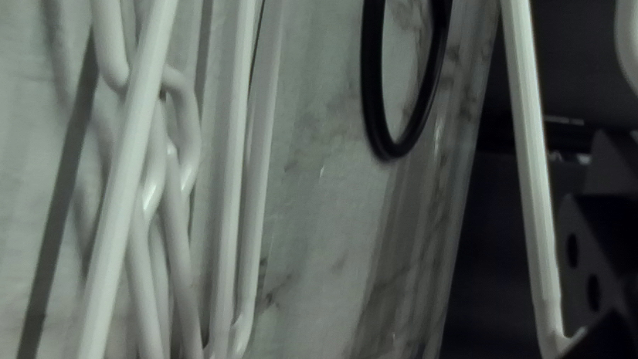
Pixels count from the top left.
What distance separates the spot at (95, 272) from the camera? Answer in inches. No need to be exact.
approx. 7in
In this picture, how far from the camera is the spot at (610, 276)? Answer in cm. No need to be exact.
approx. 12cm
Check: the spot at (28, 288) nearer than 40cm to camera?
yes
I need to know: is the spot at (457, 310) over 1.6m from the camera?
no
